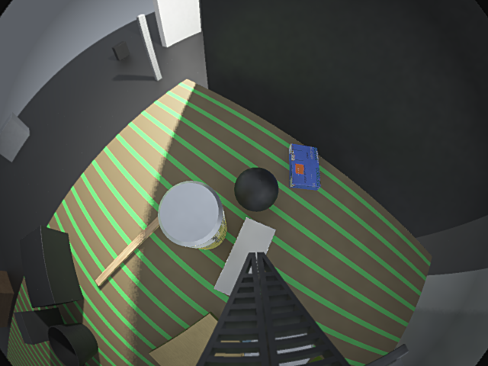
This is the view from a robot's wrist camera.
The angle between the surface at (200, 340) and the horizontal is 0 deg.
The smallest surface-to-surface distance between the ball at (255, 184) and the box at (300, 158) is 3.4 cm.
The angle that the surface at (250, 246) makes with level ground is 0 deg.
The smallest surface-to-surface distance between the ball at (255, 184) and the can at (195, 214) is 2.9 cm.
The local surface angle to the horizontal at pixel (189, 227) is 0 deg.
